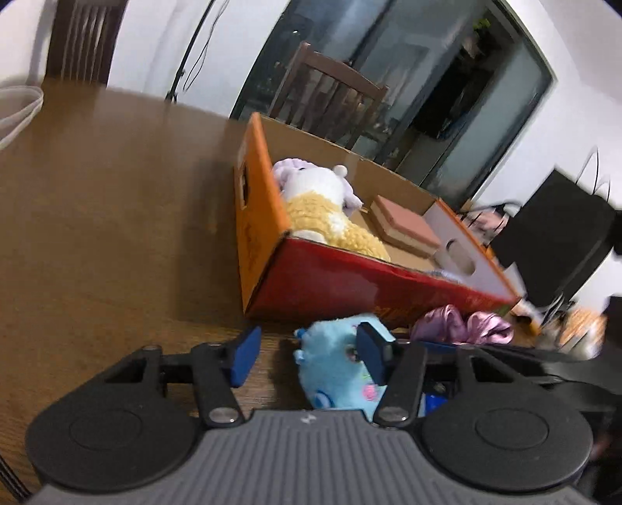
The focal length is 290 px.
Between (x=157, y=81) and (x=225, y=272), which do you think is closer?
(x=225, y=272)

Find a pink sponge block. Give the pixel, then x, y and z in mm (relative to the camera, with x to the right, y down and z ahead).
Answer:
(404,227), at (123, -42, 360)

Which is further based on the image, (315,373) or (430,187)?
(430,187)

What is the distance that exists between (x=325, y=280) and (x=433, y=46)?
7.417 ft

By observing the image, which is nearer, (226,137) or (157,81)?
(226,137)

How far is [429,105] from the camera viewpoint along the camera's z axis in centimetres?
247.1

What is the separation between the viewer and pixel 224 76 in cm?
138.9

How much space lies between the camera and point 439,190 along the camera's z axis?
8.135ft

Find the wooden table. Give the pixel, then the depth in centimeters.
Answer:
[97,233], 16.4 centimeters

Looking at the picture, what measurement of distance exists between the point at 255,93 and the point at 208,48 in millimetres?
455

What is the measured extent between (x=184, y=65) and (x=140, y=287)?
167.0 centimetres

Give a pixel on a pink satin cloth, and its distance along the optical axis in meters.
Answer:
[459,324], 0.215 meters

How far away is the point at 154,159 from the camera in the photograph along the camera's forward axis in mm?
261

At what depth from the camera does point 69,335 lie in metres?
0.110

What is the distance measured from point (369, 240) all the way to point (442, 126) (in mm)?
3033

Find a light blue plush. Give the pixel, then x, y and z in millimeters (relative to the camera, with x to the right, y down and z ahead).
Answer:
(334, 369), at (13, 56, 143)

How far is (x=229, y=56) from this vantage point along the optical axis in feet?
4.295

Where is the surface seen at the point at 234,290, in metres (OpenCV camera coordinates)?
(-0.051, 0.021, 0.194)

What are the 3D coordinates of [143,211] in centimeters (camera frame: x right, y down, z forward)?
(-13.1, -3.8, 20.2)

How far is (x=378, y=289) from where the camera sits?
0.187m

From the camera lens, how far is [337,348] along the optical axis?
5.90 inches
